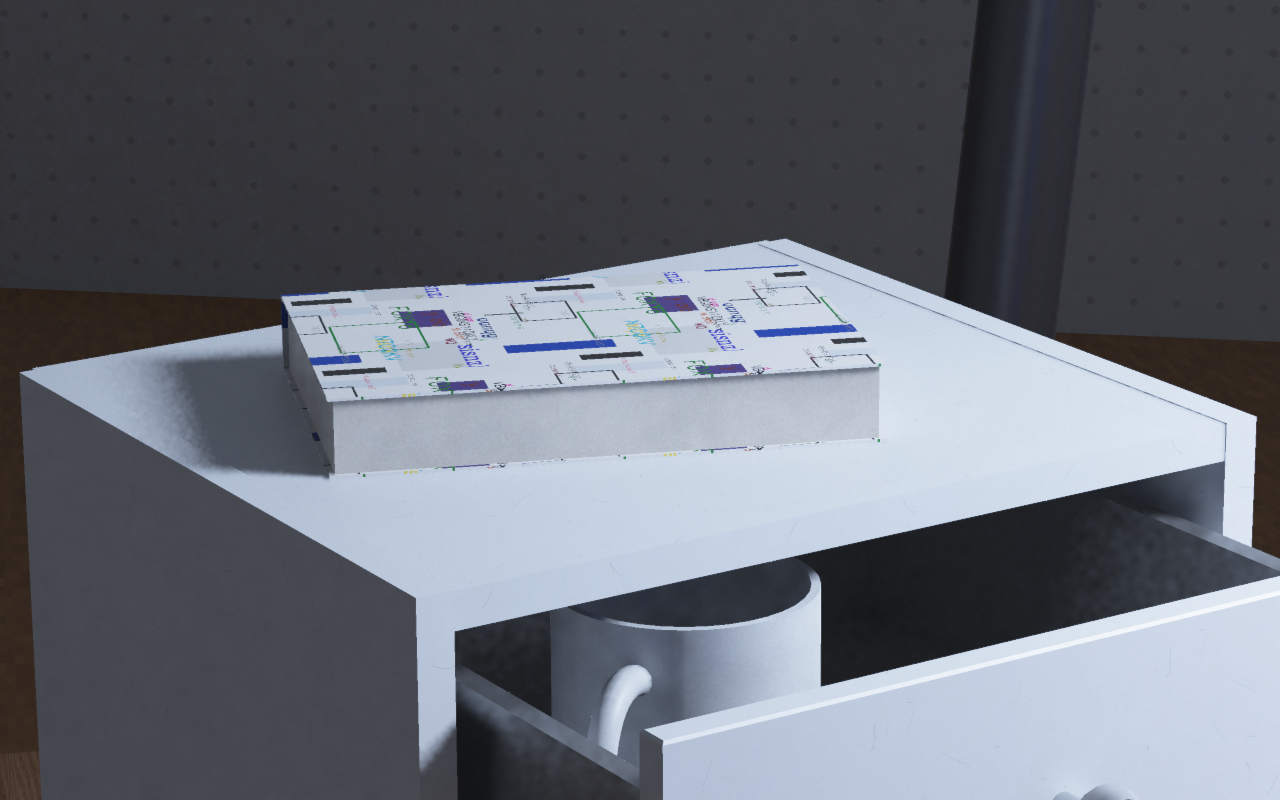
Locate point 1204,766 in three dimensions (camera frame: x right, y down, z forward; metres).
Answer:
(0.172, 0.112, 1.293)

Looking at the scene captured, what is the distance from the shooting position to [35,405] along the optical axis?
146.2 cm

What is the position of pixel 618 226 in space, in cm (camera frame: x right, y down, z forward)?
(-2.7, -22.2, 542.9)

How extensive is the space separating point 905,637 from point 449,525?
290 mm

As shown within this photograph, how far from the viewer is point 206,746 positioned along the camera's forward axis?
138.9 cm

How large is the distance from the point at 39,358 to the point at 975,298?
3.345 meters

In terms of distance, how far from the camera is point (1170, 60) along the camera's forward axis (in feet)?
17.201

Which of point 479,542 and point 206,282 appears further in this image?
point 206,282

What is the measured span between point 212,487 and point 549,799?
0.179 metres

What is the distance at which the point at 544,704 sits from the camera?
1.488 metres

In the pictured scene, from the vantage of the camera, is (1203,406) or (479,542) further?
(1203,406)

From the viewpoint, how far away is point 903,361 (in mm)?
1477

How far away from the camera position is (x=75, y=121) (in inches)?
217.15

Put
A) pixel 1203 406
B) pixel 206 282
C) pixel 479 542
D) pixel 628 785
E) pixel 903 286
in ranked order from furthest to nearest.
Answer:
pixel 206 282 > pixel 903 286 > pixel 1203 406 > pixel 479 542 > pixel 628 785

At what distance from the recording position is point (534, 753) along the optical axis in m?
1.245

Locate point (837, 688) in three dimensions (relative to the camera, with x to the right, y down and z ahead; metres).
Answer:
(0.057, 0.083, 1.216)

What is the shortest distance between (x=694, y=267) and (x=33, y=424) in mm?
271

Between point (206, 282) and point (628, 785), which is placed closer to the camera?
point (628, 785)

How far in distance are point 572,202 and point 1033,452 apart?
406.7 cm

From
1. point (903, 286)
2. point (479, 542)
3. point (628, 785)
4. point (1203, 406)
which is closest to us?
point (628, 785)

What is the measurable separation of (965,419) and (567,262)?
13.294 feet

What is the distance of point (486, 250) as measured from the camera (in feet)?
17.945

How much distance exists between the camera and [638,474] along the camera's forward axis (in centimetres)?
135.8
